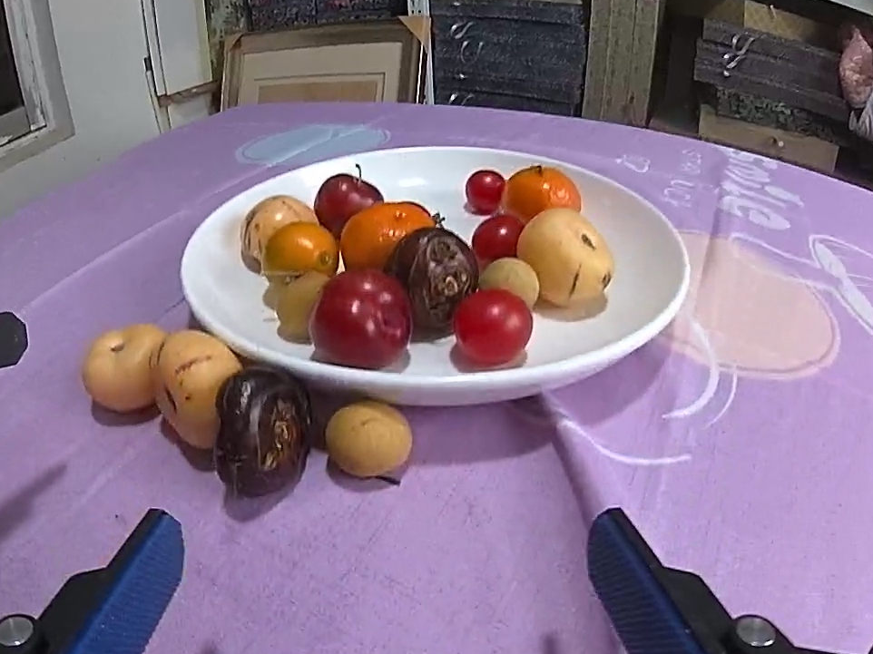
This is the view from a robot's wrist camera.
**Question:** If you walked around to the far side and faced the camera, would the small tan fruit at x=369, y=440 be on your left or right relative to the pale yellow fruit at x=561, y=243?
**Answer:** right

**Question:** Split the photo with one vertical cut so the small tan fruit at x=369, y=440 and the pale yellow fruit at x=561, y=243 land in different parts: is the small tan fruit at x=369, y=440 in the left or right part?
**Answer:** left

**Question:** In pixel coordinates where y counts downward from the top row, which of the small tan fruit at x=369, y=440 or the dark passion fruit at x=435, y=263 has the larger y value?
**Answer:** the small tan fruit

